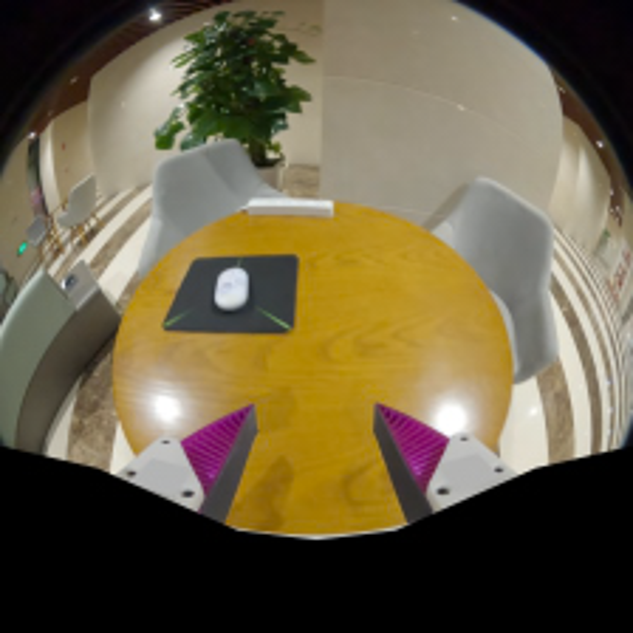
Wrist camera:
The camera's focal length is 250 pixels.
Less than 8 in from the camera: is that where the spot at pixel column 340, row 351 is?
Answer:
no
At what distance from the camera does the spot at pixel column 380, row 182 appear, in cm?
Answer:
The depth is 97.9 cm.
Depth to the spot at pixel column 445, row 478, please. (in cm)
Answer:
Maybe 6.8 cm.
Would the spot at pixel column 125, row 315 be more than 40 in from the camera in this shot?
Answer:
no
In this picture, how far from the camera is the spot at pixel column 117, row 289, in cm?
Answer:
Looks like 151.6 cm.
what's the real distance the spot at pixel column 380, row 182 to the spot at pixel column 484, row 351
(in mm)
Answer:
It's about 905 mm.
